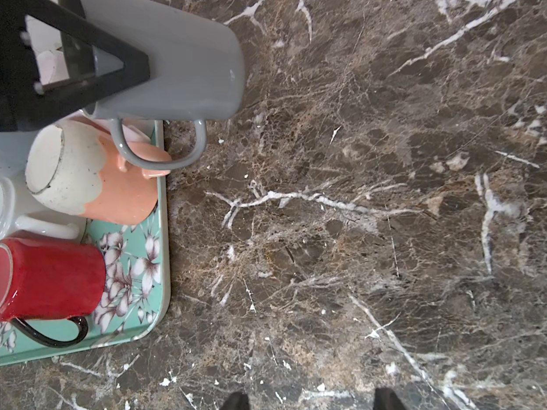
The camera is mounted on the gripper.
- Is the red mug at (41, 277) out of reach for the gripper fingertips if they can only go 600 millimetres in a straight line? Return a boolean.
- False
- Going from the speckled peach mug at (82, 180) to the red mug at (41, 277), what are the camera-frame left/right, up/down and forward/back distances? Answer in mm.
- 69 millimetres left / 90 millimetres down / 33 millimetres forward.
